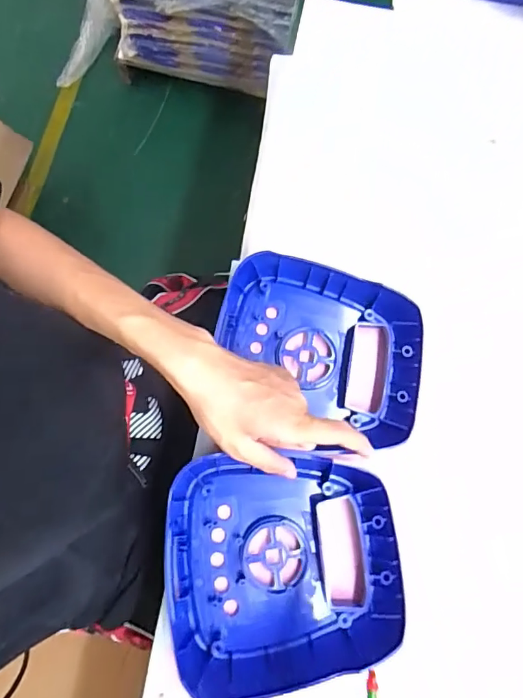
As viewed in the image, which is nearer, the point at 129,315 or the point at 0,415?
the point at 0,415

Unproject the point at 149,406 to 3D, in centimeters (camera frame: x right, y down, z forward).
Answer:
(-13.1, 6.3, 54.0)

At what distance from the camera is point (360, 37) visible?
550 millimetres

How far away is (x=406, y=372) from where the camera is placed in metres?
0.416

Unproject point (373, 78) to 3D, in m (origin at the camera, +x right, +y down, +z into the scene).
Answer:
(0.159, -0.386, 0.604)

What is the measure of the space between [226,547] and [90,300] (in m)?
0.232

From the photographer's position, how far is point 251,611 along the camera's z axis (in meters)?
0.404

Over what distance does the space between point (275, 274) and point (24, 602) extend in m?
0.319

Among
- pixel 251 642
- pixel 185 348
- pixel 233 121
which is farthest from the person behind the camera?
pixel 233 121

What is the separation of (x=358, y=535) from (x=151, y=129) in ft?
4.754

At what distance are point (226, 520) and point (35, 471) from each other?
0.558 ft

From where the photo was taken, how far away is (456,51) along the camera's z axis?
56.5cm

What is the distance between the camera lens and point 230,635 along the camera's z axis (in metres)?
0.398

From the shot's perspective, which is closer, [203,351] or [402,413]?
[203,351]

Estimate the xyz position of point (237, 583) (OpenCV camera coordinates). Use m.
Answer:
(-0.021, 0.188, 0.402)

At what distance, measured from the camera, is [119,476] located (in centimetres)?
41.6

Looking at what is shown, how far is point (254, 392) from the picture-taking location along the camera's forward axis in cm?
35.2

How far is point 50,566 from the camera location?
358 mm

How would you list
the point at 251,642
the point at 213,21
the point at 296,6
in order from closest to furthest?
the point at 251,642 < the point at 296,6 < the point at 213,21

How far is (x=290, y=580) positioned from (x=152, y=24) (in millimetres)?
1287

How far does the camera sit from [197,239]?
175.1 centimetres

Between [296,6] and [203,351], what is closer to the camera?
[203,351]

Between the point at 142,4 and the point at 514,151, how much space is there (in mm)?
976
